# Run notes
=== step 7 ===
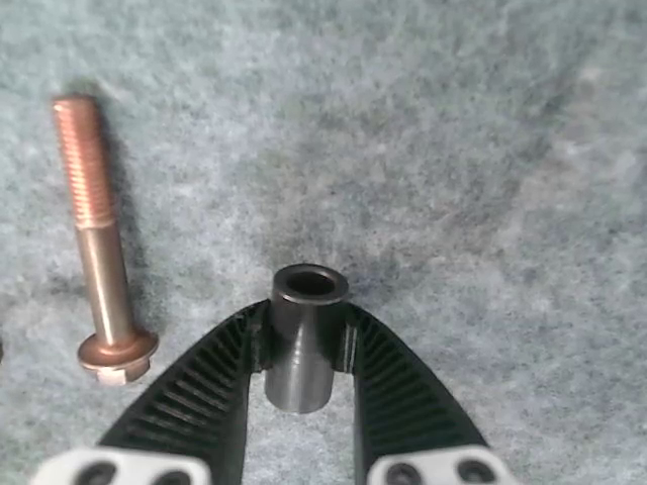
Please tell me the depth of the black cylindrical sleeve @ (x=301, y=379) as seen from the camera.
11.7 cm
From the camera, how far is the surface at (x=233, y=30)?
10.1 cm
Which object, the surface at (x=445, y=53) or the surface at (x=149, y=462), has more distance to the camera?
The surface at (x=445, y=53)
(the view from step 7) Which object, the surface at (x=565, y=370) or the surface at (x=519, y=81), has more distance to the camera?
The surface at (x=565, y=370)
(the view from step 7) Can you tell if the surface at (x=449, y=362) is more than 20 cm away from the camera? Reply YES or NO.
NO
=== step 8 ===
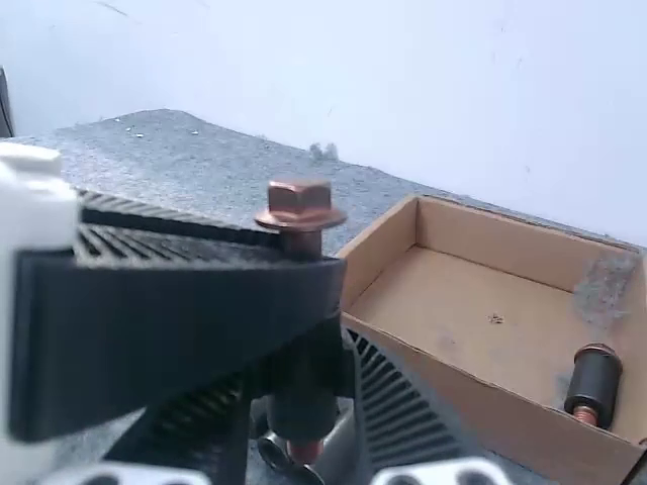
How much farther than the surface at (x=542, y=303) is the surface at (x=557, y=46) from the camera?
5.2 cm
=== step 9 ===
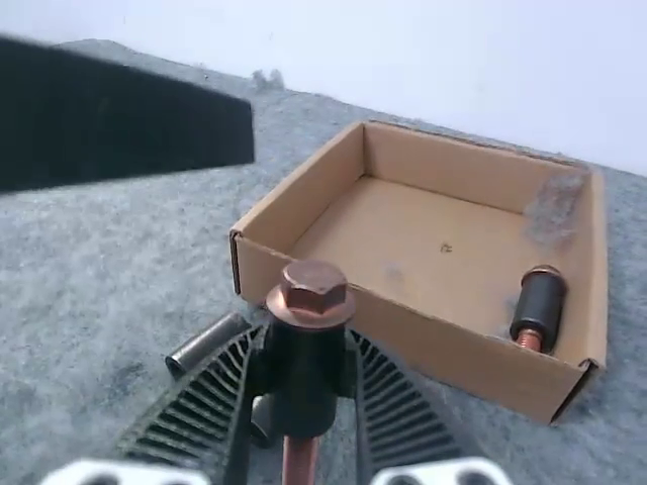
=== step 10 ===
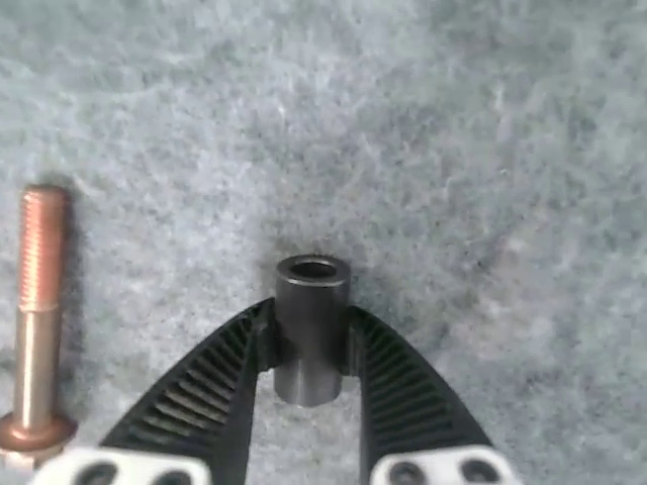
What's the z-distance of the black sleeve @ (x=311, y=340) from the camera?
11.0 cm
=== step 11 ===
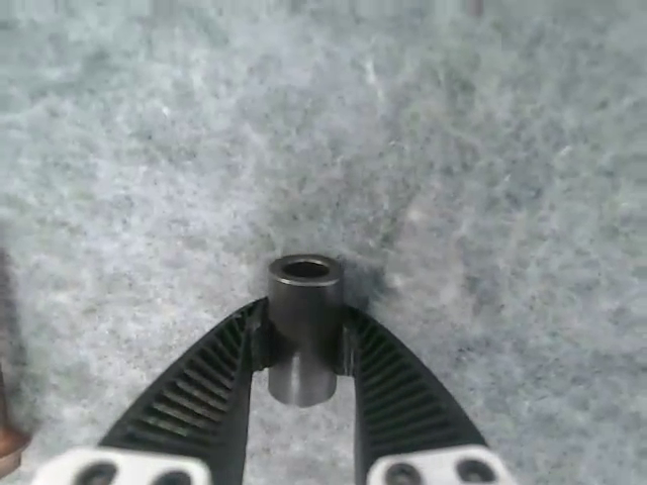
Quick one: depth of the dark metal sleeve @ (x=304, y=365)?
11.2 cm
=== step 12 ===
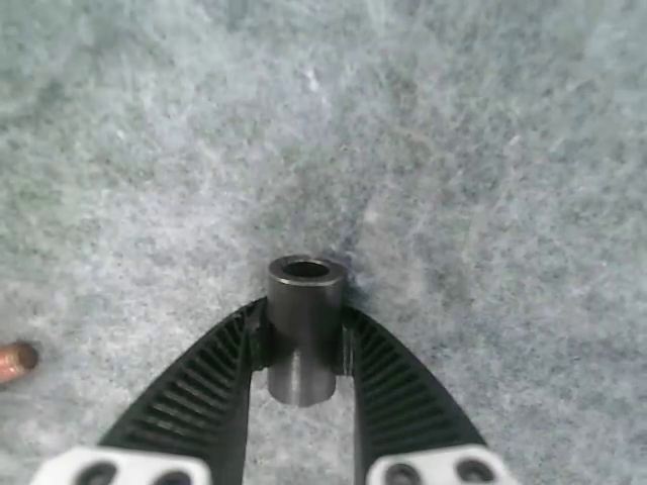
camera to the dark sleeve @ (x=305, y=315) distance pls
10.7 cm
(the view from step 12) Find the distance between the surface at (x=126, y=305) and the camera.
12.8 cm
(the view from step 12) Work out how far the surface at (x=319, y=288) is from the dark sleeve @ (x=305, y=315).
0.7 cm
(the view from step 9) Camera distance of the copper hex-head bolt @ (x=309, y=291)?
10.1 cm
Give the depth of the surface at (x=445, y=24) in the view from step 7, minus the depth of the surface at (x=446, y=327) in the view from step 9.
-8.3 cm
